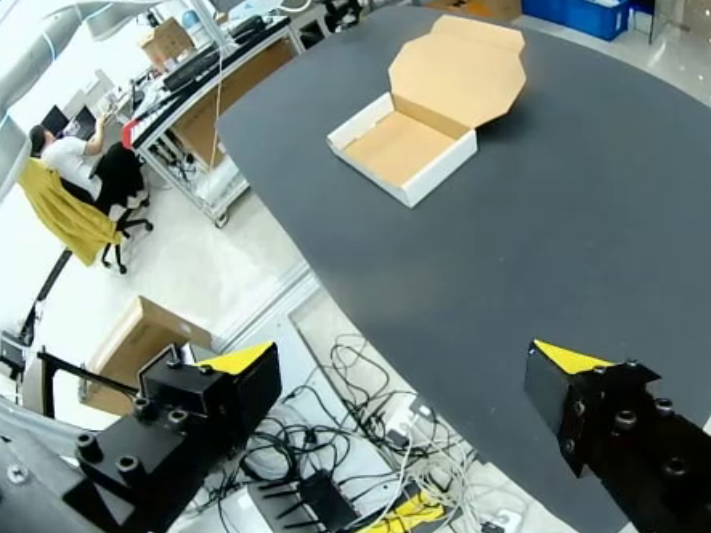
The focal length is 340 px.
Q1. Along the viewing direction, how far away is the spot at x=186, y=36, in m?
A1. About 1.756 m

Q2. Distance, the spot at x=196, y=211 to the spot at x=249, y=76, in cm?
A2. About 94.9 cm

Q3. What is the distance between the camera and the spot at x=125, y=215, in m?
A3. About 2.199 m

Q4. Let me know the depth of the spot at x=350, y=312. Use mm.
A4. About 409 mm

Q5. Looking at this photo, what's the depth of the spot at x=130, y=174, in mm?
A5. About 2143 mm

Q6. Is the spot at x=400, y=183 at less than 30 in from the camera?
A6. Yes

